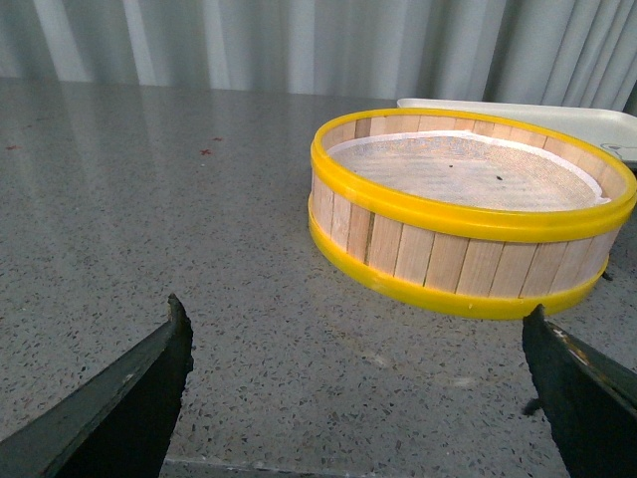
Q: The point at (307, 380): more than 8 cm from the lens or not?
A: Yes
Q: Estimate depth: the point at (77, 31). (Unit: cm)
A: 68.9 cm
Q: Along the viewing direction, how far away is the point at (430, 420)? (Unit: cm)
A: 17.1 cm
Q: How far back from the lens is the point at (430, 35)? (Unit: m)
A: 0.682 m
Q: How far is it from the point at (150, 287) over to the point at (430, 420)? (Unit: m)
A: 0.173 m
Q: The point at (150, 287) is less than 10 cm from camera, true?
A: No
